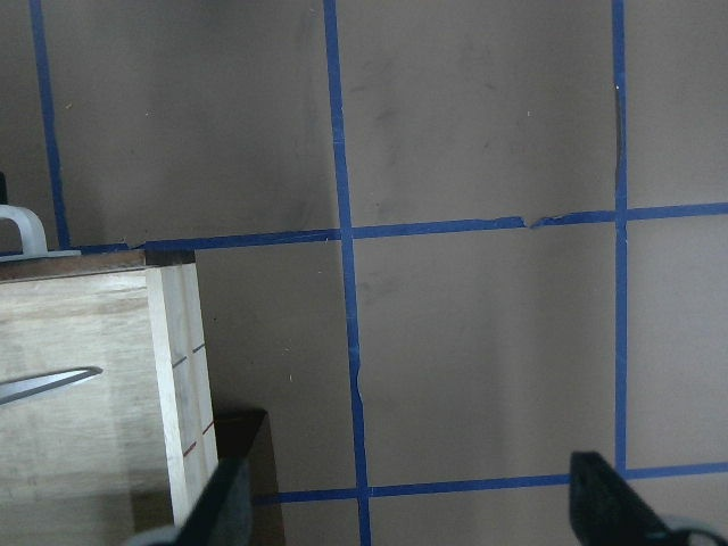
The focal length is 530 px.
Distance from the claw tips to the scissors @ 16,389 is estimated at 12.3 inches.
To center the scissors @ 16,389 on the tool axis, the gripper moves 9.8 inches left and 1.5 inches down.
